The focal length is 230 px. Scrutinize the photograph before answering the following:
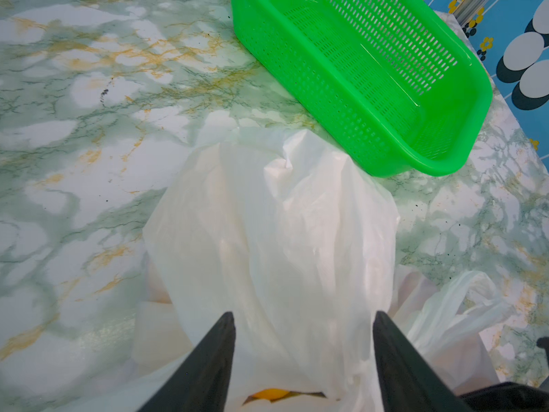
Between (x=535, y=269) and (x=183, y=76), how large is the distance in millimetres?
592

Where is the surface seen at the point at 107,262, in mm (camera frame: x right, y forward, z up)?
(-138, 217, -43)

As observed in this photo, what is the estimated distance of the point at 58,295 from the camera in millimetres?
205

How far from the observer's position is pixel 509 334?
0.931 feet

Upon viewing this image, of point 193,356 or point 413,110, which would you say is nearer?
point 193,356

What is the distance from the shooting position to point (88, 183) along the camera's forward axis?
0.23 meters

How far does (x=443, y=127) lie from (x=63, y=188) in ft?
1.46

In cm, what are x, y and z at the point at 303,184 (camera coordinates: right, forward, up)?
(1.6, 11.8, 1.1)

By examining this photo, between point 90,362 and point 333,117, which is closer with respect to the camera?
point 90,362

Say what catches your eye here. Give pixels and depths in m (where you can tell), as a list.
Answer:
- green basket [333,100]: 0.254 m
- plastic bag [280,231]

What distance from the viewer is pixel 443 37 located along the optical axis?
30.9 centimetres

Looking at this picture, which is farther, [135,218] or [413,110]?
[413,110]

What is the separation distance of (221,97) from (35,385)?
280mm

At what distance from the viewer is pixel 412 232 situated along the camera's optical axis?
298mm

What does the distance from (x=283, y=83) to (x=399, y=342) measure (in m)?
0.31

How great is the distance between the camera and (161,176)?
24.8cm

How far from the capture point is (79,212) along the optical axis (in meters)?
0.22

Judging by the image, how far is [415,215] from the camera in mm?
308
